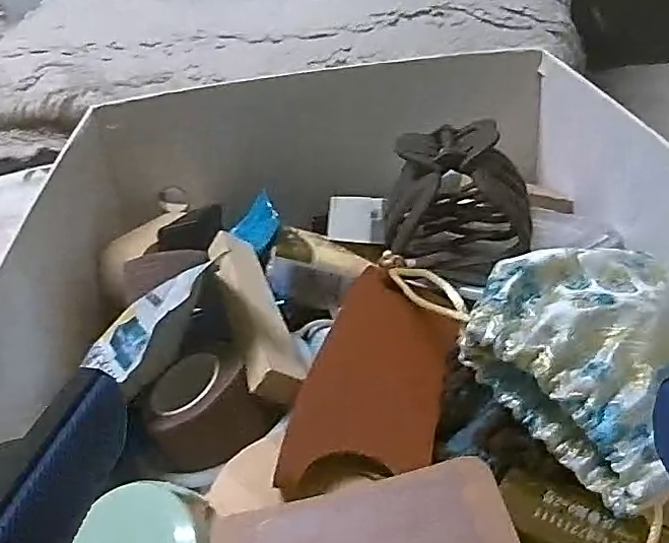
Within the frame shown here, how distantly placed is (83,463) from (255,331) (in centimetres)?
13.3

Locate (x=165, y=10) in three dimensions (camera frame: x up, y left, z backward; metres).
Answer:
(0.267, 0.182, -0.600)

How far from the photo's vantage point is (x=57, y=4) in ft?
2.204

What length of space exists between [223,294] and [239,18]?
35.2cm

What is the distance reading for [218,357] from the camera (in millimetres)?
218

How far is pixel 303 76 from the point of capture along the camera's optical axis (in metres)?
0.329

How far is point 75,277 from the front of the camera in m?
0.270

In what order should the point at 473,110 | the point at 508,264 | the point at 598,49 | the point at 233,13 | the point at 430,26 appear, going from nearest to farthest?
the point at 508,264 → the point at 473,110 → the point at 430,26 → the point at 233,13 → the point at 598,49

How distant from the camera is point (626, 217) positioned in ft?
0.891

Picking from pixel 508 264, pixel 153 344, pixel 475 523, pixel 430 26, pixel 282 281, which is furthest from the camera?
pixel 430 26

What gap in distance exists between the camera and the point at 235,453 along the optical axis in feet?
0.669

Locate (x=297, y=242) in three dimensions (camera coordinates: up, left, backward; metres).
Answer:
(0.014, 0.017, -0.292)

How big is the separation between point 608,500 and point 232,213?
278 mm

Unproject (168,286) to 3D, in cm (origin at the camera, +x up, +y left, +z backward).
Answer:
(-0.6, 5.9, -21.9)

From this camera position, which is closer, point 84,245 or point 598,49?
point 84,245

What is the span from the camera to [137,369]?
0.654 ft

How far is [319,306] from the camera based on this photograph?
286 millimetres

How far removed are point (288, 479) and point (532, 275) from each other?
9.3 centimetres

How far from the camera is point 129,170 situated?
1.150ft

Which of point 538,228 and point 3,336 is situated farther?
point 538,228

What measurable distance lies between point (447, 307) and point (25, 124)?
1.388ft

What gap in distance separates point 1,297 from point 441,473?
156 millimetres

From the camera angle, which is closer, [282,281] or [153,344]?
[153,344]
